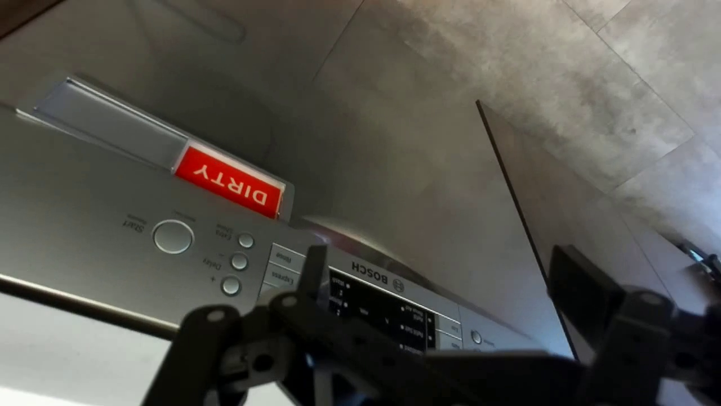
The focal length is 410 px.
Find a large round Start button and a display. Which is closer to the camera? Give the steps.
Large round Start button: at (174, 237), depth ~ 24.8 cm
Display: at (388, 309), depth ~ 31.5 cm
Depths: 24.8 < 31.5
Answer: large round Start button
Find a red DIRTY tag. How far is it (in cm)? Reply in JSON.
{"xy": [228, 180], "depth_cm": 30.8}
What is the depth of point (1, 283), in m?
0.196
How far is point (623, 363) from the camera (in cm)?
8.4
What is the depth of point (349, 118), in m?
0.492
